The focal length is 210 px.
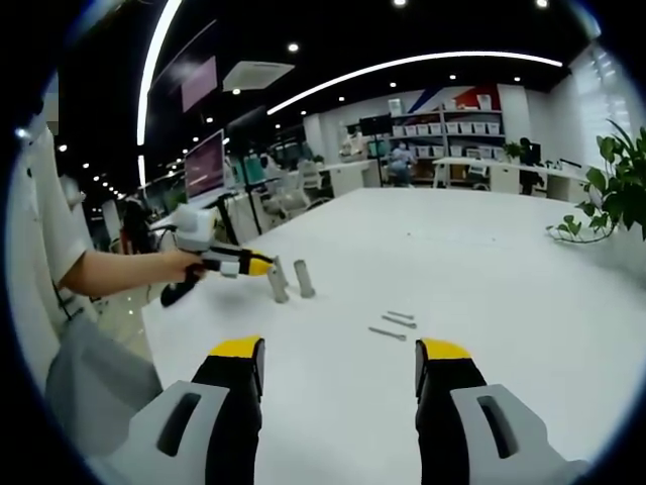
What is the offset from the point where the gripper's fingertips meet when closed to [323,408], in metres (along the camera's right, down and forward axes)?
(-0.014, 0.103, 0.047)

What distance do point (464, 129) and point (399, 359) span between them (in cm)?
533.9

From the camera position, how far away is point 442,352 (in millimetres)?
116

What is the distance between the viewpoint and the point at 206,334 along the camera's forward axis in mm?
296

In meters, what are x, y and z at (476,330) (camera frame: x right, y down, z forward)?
(0.184, 0.108, 0.215)

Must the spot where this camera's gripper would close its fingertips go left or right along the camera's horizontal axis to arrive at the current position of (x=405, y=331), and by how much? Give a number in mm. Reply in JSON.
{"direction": "right", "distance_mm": 89}

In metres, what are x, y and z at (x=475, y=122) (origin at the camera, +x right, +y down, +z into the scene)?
(3.231, -2.819, 3.442)

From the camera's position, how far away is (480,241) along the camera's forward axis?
0.413m

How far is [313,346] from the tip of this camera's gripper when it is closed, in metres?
0.153

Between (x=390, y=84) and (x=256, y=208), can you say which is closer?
(x=256, y=208)

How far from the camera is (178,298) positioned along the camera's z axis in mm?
412

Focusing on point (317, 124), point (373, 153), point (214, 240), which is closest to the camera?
point (214, 240)

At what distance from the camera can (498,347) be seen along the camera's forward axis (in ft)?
0.592

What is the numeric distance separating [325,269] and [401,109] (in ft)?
18.432

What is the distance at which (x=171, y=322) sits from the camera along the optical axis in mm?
331

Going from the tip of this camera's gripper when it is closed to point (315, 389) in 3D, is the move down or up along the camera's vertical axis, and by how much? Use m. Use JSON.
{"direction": "down", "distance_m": 0.094}

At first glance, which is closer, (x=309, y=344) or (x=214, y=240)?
(x=309, y=344)

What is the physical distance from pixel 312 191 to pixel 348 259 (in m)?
3.748

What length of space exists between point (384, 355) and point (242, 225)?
7.128ft

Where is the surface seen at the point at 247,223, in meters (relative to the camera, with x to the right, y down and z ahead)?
(-0.908, -0.245, 2.132)

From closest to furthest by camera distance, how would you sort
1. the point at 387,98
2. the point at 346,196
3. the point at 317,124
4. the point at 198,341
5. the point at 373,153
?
the point at 198,341 → the point at 346,196 → the point at 373,153 → the point at 387,98 → the point at 317,124

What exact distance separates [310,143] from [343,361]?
6727mm

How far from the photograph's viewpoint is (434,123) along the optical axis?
4094 mm

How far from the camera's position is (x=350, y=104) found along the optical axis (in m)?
5.147

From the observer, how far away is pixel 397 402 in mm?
165

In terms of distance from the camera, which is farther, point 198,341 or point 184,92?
point 184,92

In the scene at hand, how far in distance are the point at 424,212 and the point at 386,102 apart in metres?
5.511
